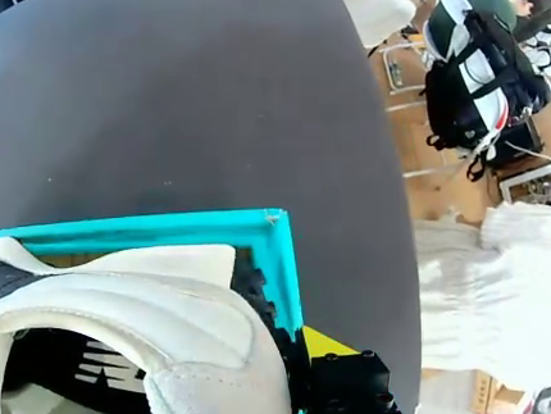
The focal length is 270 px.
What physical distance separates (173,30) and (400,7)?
0.971 meters

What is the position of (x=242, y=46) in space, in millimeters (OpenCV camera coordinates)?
(-50, -247, 364)

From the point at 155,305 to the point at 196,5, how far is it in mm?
499

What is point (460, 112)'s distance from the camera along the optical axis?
76.8 cm

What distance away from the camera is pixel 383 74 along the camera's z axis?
1458 mm

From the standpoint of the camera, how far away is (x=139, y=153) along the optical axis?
296mm

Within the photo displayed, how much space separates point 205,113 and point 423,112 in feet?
5.241

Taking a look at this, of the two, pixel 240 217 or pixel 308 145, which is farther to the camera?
pixel 308 145

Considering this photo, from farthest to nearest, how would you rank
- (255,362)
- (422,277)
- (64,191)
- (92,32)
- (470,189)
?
(470,189)
(422,277)
(92,32)
(64,191)
(255,362)

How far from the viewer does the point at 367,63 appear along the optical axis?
416 mm

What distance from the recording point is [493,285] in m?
0.384

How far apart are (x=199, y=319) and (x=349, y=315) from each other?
0.285m

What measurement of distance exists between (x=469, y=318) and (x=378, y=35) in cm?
102.5

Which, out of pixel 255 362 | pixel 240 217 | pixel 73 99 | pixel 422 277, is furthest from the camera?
pixel 422 277

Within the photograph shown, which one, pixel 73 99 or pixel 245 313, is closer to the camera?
pixel 245 313

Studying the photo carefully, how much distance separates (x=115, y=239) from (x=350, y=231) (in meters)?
0.269

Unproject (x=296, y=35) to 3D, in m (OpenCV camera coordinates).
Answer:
(0.035, -0.293, 0.394)

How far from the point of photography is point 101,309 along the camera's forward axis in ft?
0.221

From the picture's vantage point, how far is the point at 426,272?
590mm

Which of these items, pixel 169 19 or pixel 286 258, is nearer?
pixel 286 258

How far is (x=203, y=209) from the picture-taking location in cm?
30.0

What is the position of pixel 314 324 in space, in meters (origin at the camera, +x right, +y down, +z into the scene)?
(0.047, 0.141, 0.301)

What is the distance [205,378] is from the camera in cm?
6.0
